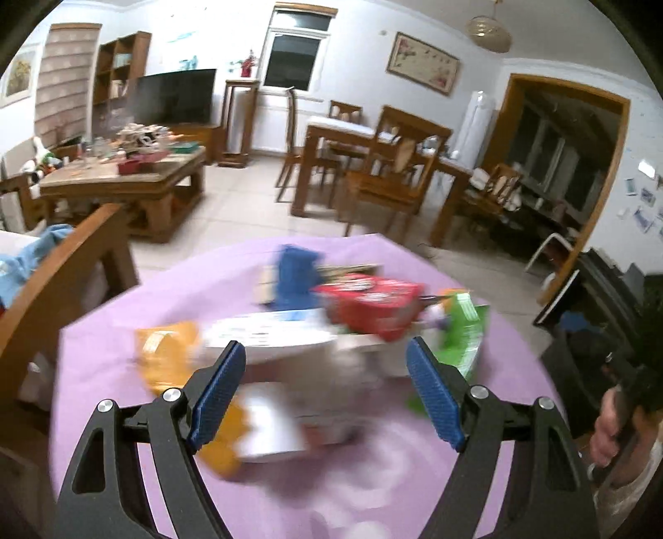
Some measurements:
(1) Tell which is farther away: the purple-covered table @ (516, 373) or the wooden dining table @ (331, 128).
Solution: It's the wooden dining table.
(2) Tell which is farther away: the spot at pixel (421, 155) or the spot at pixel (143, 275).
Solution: It's the spot at pixel (421, 155).
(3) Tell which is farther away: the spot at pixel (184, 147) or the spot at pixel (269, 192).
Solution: It's the spot at pixel (269, 192).
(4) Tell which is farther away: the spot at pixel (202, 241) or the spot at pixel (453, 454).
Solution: It's the spot at pixel (202, 241).
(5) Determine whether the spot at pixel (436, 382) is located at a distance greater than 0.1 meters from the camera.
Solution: No
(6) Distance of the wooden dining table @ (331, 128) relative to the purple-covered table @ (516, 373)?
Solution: It's about 1.84 meters.
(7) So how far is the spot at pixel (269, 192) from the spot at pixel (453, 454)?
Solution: 2.49 meters
